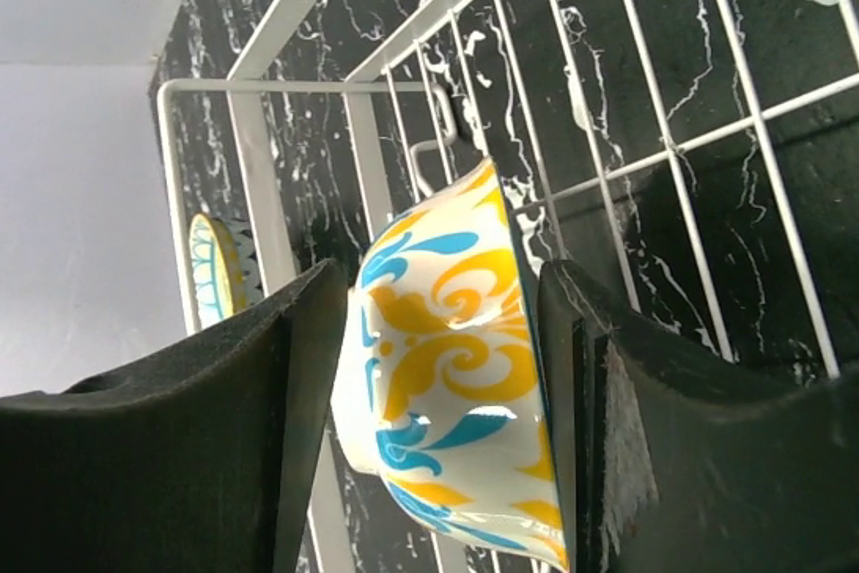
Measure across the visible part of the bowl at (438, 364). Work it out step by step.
Physical size: about 8.1 cm
Opposite edges: (410, 211), (457, 539)
Apparent size = sqrt((457 - 410)^2 + (539 - 211)^2) = 331 px
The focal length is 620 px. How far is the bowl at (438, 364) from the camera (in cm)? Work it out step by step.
Distance = focal length * physical size / apparent size = 620 * 8.1 / 331 = 15.2 cm
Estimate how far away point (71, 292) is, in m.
0.80
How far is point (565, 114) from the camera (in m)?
0.26
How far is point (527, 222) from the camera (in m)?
0.29
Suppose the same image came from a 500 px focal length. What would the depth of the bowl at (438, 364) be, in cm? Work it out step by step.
Distance = focal length * physical size / apparent size = 500 * 8.1 / 331 = 12.2 cm
